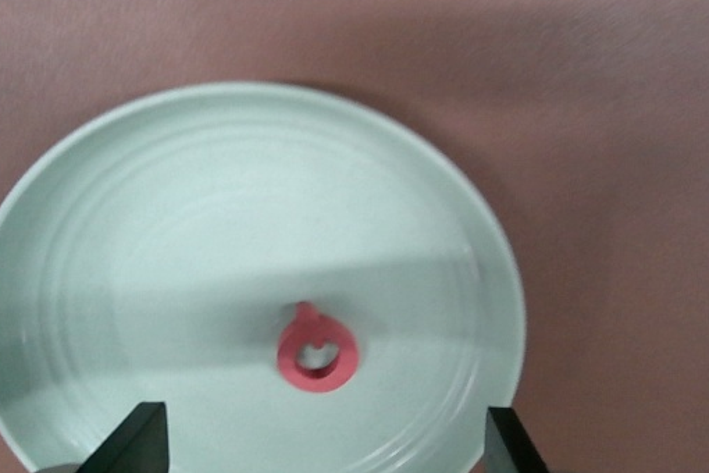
Where would the small red letter be in the camera's coordinate system (x forward, y left, z up)? Give x, y, z in m.

(0.227, 0.019, -0.054)

